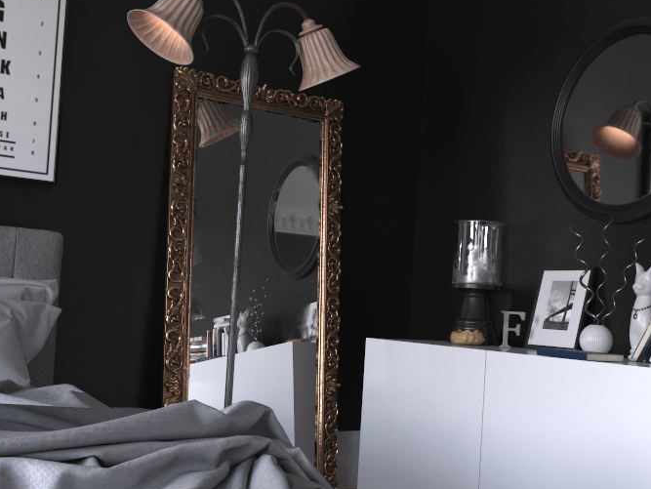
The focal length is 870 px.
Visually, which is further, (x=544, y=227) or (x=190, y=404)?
(x=544, y=227)

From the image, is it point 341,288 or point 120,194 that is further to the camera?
point 341,288

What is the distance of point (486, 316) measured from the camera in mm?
4315

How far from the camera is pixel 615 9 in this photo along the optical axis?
158 inches

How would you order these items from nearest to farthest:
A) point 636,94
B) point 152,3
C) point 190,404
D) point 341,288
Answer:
point 190,404 < point 636,94 < point 152,3 < point 341,288

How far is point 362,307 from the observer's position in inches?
197

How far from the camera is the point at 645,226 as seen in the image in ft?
12.2

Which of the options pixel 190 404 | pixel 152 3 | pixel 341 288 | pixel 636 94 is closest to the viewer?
pixel 190 404

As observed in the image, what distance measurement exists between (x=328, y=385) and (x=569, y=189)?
1645 mm

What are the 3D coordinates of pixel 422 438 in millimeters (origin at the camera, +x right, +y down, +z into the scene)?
(441, 887, 3896)

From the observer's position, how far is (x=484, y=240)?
4294 millimetres

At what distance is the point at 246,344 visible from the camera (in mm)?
4464

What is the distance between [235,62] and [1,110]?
1.22 m

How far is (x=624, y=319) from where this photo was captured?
3.77 m

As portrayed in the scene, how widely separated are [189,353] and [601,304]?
2.00 m

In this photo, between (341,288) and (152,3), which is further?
(341,288)

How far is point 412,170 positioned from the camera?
5.21m

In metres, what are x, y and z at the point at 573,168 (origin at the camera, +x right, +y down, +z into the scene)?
(1.19, -0.36, 4.09)

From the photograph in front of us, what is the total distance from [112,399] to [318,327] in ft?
3.70

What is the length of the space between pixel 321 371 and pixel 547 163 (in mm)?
1610

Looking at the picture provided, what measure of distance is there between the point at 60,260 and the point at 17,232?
220mm

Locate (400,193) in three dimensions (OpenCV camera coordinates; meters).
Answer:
(0.45, -0.30, 5.16)

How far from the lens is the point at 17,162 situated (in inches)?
159
